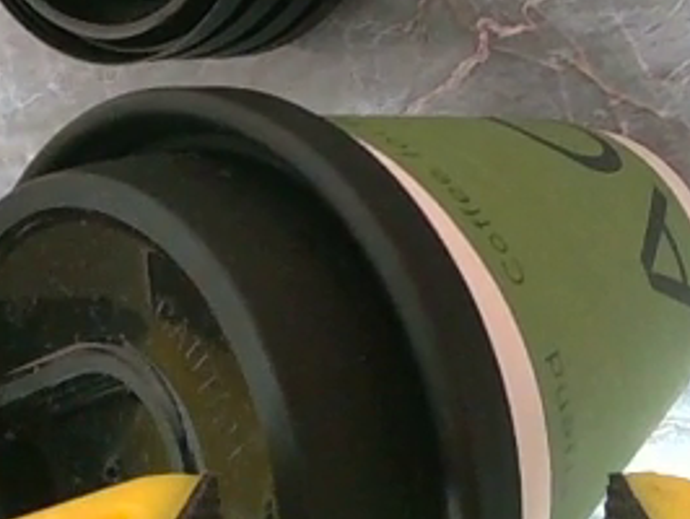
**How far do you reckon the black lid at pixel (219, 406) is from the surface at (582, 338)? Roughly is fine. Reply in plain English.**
The distance is about 5 cm.

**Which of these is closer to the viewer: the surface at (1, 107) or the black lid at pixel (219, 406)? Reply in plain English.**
The nearer one is the black lid at pixel (219, 406).

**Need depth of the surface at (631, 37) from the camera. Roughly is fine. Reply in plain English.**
The surface at (631, 37) sits about 20 cm away.

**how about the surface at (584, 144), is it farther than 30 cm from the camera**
no

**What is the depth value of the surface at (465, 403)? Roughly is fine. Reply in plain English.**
The camera is 11 cm from the surface at (465, 403).

